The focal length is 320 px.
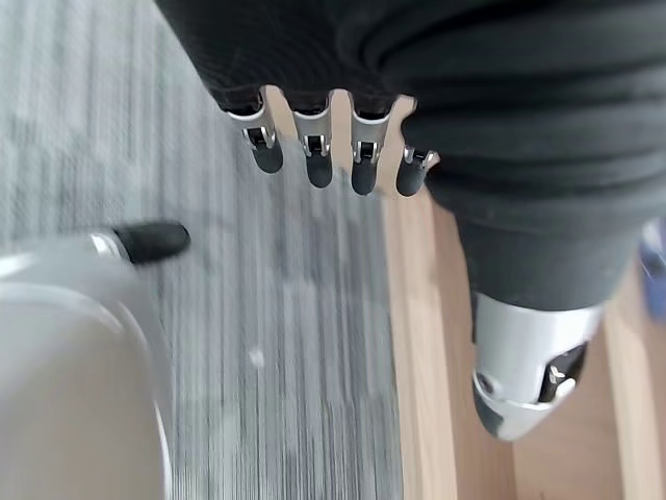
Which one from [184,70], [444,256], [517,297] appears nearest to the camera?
[517,297]

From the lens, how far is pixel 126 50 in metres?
0.551

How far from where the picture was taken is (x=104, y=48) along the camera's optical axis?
533 mm

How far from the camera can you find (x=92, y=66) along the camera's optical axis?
1.708 feet

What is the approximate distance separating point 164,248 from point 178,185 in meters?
0.118

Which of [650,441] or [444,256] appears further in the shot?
[444,256]

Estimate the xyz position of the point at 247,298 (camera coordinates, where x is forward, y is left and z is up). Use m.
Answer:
(0.612, 0.175, -0.059)

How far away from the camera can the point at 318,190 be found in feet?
2.406

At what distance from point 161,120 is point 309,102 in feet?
1.894

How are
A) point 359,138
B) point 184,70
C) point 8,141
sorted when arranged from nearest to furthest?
point 359,138 → point 8,141 → point 184,70

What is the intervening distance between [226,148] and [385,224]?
1.323 feet

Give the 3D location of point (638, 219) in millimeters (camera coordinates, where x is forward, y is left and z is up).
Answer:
(49, -45, 7)

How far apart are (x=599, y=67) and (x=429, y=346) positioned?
30.72 inches

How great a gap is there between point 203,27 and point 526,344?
0.292 feet

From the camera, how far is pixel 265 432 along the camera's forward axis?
23.72 inches

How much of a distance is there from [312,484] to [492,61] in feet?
2.479

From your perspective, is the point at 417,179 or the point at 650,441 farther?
the point at 650,441

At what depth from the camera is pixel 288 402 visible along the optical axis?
634mm

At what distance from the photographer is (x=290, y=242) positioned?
679 millimetres

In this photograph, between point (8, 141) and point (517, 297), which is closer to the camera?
point (517, 297)

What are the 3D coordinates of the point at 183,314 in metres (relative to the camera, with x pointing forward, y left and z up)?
(0.548, 0.263, -0.079)

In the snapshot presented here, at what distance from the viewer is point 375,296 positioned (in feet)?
2.591

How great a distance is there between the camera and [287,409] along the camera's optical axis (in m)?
0.633
